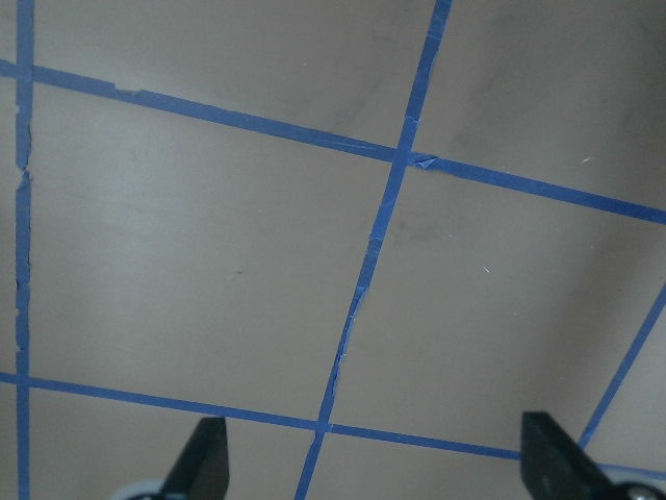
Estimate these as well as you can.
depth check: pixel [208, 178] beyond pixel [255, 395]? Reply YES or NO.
NO.
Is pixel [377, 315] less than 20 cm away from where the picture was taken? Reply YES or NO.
NO.
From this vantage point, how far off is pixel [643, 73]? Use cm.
31.4
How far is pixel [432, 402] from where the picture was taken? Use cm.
41.0
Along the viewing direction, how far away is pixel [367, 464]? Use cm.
43.3
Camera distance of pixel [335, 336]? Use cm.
38.0
